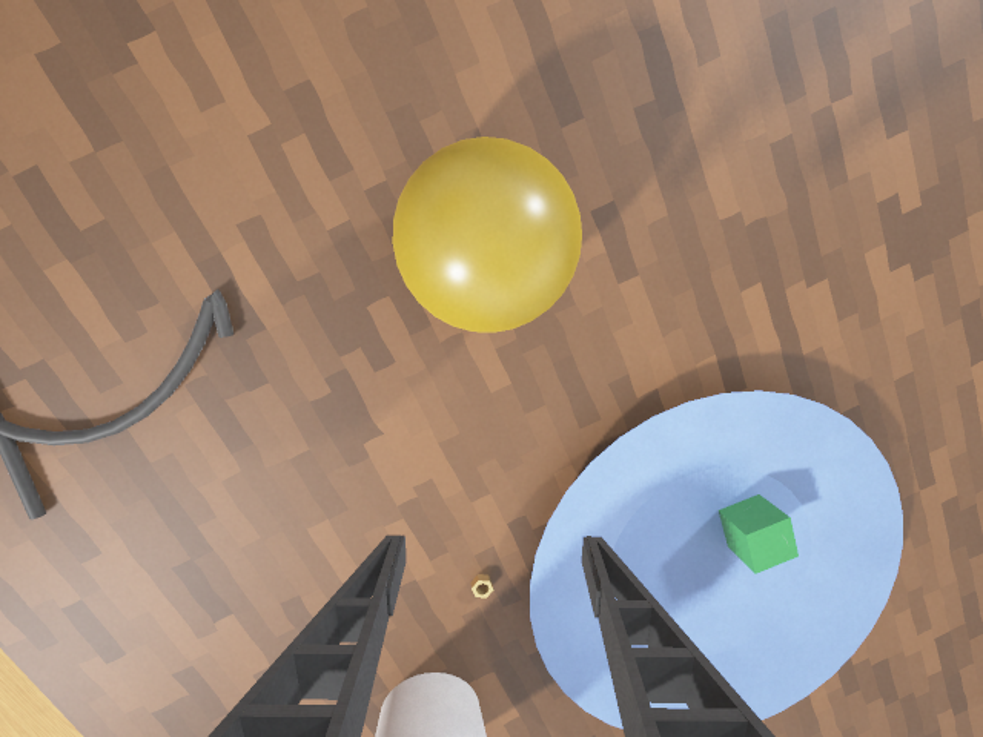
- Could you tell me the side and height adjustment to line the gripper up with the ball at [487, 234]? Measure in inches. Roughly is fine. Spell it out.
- Zero inches to the left and three inches up
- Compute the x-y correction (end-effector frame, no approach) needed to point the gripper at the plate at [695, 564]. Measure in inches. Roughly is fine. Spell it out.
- Four inches to the right and four inches down
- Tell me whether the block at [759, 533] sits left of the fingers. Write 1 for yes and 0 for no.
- 0
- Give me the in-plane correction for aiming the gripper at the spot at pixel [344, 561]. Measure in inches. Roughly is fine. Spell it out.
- Three inches to the left and three inches down
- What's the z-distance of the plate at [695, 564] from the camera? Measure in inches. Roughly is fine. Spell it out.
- Ten inches
